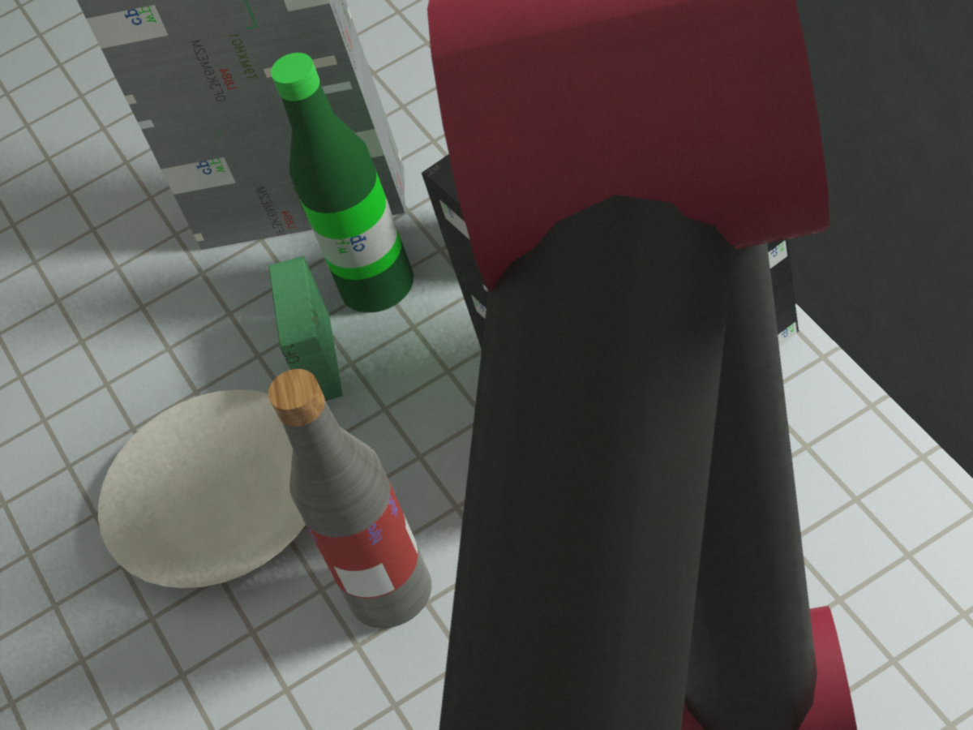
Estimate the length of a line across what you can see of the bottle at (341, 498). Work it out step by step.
Real size ≈ 5.9 cm
Opposite edges: (302, 518), (386, 476)
Size in pixels = √((386 - 302)² + (518 - 476)²) = 94 px
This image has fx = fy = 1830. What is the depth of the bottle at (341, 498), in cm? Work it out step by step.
Distance from the camera = focal length × real size / size in pixels = 1830 × 5.9 / 94 = 114.9 cm
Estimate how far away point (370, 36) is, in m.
1.625
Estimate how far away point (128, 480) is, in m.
1.350
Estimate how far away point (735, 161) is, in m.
0.500
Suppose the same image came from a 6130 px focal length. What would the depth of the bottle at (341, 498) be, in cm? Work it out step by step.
Distance from the camera = focal length × real size / size in pixels = 6130 × 5.9 / 94 = 384.8 cm
